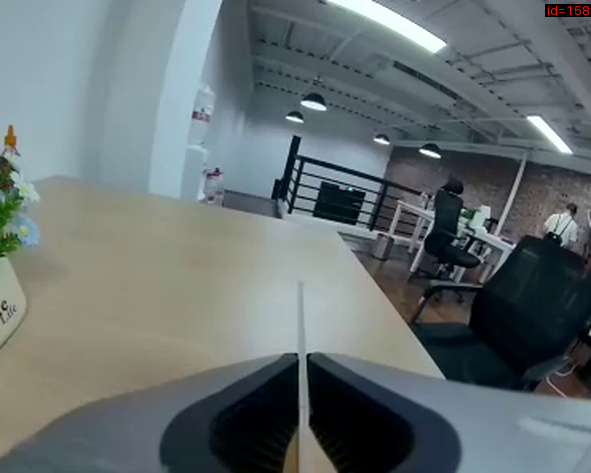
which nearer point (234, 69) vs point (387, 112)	point (234, 69)
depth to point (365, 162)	472 centimetres
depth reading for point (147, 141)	87 centimetres
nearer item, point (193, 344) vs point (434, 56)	point (193, 344)
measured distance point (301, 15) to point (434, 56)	179 centimetres
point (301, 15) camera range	218 centimetres
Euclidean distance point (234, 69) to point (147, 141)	259 centimetres
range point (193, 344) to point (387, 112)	540 centimetres
